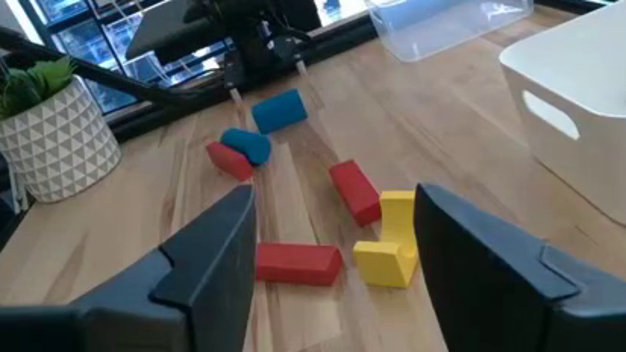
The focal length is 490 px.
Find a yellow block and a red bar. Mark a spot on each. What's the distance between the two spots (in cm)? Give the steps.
Yellow block: at (390, 234), depth ≈ 33.9 cm
Red bar: at (299, 263), depth ≈ 34.3 cm
Difference in the image plane ≈ 6.6 cm
Depth difference = 34.3 - 33.9 = 0.4 cm
Distance = √(difference in the image plane² + depth difference²) = √(6.6² + 0.4²) = 6.6 cm
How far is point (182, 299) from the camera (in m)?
0.060
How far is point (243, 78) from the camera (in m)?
0.741
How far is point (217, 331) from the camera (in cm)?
7.2
